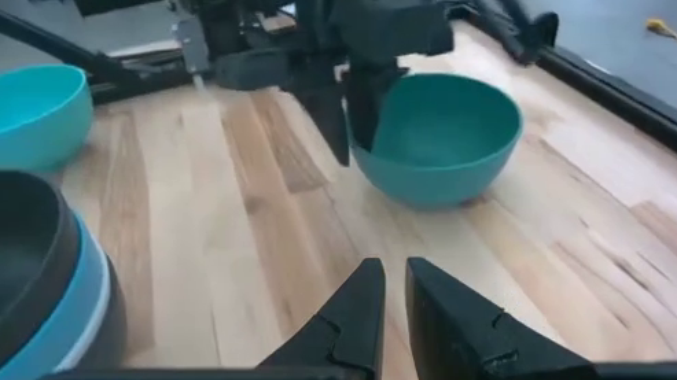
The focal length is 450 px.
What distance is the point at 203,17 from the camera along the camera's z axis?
1.934 feet

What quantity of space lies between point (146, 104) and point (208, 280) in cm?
32.9

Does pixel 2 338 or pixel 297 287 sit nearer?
pixel 2 338

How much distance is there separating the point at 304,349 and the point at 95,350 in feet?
0.691

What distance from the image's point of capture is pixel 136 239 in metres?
0.400

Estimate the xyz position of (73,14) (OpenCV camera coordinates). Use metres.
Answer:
(-0.509, -0.337, 0.866)

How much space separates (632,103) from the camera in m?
0.463

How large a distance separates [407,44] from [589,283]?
21.7 cm

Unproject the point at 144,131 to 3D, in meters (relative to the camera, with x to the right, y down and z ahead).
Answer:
(-0.232, -0.070, 0.538)

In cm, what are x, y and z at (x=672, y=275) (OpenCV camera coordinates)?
(24.6, 6.3, 31.8)

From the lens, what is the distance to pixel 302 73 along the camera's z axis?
315 millimetres

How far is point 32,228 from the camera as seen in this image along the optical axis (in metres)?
0.286

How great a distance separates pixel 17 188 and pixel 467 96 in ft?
1.206

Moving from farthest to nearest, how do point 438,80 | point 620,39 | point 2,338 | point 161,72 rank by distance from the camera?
1. point 620,39
2. point 161,72
3. point 438,80
4. point 2,338

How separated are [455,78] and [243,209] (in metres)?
0.238

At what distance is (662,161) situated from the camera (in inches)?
16.22

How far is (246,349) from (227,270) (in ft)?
0.246

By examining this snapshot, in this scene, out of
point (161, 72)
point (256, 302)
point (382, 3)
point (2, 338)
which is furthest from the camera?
point (161, 72)

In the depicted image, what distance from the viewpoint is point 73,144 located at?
1.573 feet

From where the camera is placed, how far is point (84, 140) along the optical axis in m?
0.497

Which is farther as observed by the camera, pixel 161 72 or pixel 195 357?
pixel 161 72

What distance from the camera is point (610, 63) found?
7.681ft

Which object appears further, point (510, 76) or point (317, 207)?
point (510, 76)
